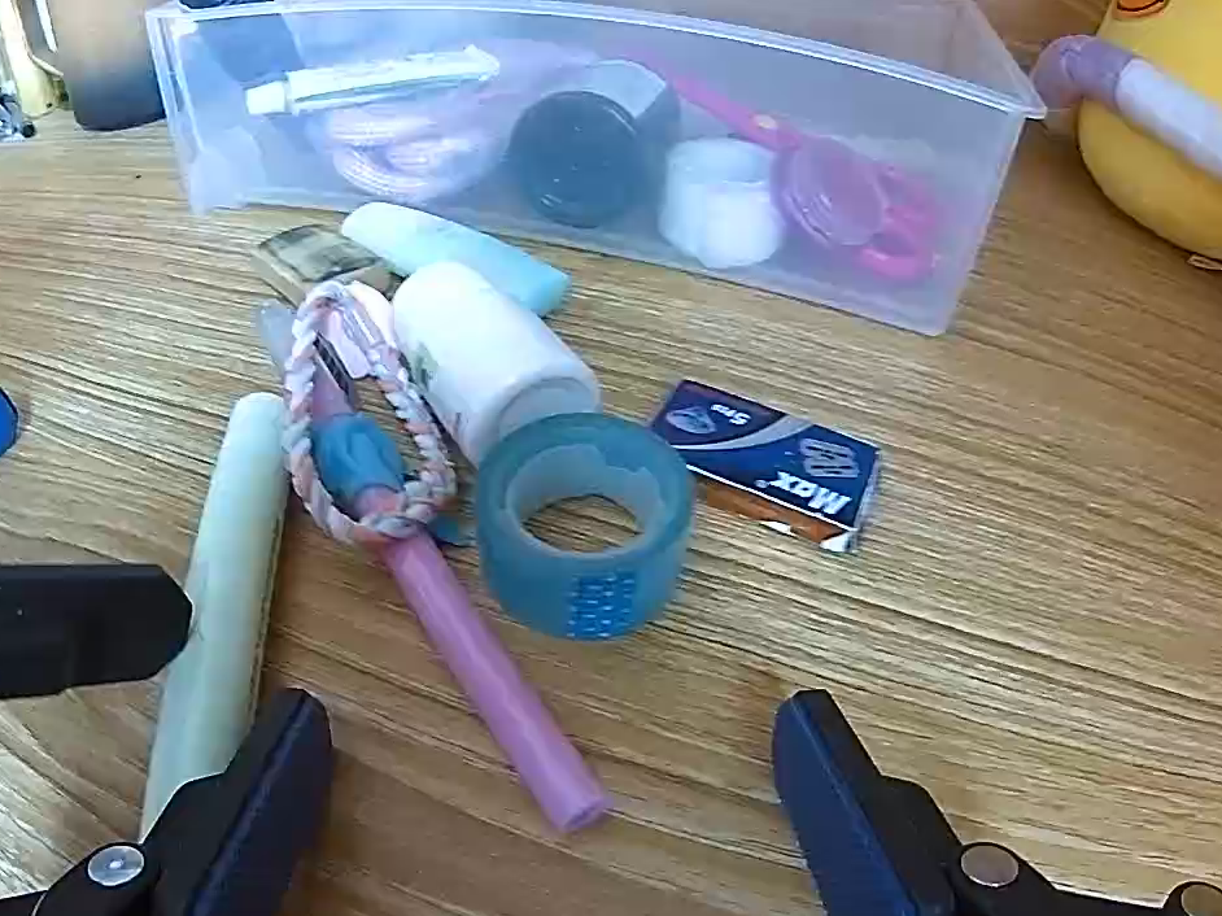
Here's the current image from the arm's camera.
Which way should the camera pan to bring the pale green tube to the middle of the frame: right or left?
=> Left
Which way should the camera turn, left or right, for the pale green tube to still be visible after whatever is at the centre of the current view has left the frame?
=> Left
